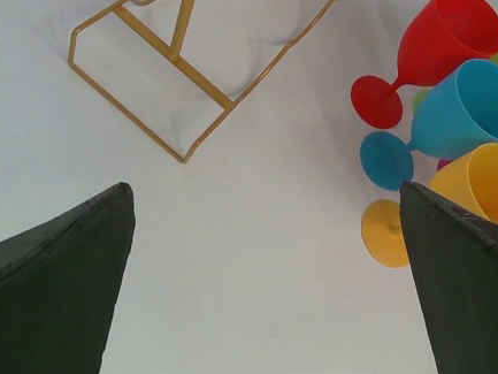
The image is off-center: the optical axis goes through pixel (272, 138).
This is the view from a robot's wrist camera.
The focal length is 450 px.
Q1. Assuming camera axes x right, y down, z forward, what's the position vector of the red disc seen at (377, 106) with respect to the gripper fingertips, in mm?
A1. (134, -59, 410)

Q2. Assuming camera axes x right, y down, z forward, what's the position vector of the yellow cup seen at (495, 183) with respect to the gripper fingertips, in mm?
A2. (203, 22, 251)

